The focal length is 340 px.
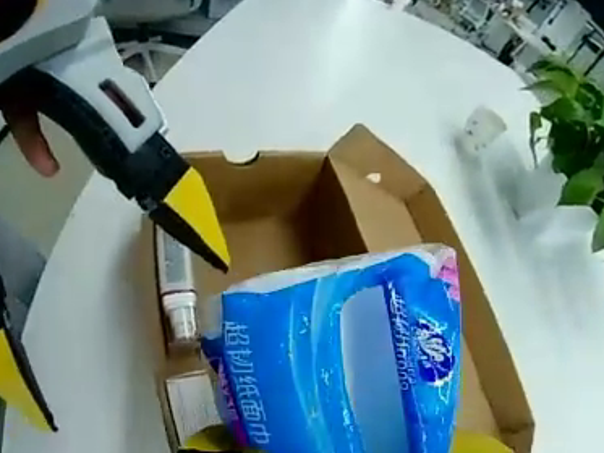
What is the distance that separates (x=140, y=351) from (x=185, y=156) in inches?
6.12

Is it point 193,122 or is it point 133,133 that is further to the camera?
point 193,122

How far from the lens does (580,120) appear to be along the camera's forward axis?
0.346m

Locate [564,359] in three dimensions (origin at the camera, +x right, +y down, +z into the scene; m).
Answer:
(0.369, 0.183, 0.353)

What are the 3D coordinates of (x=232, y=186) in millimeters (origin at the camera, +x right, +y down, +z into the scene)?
(-60, -35, 290)

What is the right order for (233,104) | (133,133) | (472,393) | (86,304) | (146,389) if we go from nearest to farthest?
(133,133) → (146,389) → (86,304) → (472,393) → (233,104)

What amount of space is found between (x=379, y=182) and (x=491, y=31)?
5504mm

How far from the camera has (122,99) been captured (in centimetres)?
12.1

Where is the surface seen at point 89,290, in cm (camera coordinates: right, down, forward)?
(-18.5, 4.8, 25.1)

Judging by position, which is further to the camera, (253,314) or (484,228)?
(484,228)

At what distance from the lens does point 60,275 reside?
0.250 meters

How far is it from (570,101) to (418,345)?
502mm

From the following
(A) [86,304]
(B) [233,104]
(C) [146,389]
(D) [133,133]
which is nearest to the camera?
(D) [133,133]

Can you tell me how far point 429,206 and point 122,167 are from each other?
1.097 ft

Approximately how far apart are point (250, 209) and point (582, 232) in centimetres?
51.1

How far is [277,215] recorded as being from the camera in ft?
1.128

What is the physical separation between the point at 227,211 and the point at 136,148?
191 mm

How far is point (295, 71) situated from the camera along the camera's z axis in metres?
0.557

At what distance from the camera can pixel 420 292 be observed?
3.50 inches

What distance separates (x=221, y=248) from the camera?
0.153 m

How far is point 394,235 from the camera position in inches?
12.18

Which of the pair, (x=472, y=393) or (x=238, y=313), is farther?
(x=472, y=393)

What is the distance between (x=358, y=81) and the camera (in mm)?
603
